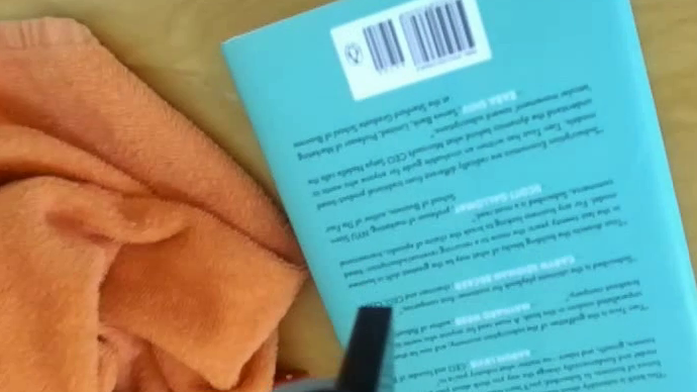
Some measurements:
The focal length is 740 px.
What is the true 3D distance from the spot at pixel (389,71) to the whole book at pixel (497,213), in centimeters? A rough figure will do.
7
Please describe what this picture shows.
The picture shows an orange cloth beside an upside-down teal book with its back cover facing up on a light wooden surface, with part of a dark gripper at the bottom edge.
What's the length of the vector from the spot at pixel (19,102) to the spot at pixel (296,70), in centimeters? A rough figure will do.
14
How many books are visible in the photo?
One book
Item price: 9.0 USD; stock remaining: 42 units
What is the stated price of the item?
9.0 USD
